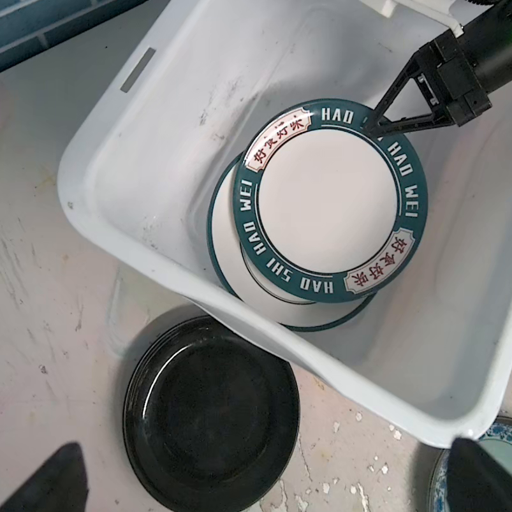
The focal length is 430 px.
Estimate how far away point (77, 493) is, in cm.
8.5
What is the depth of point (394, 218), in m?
0.399
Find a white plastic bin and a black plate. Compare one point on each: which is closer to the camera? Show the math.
White plastic bin: pixel (265, 37), depth ≈ 46.7 cm
Black plate: pixel (210, 403), depth ≈ 37.5 cm
Depths: 37.5 < 46.7
Closer: black plate
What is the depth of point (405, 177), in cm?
39.8
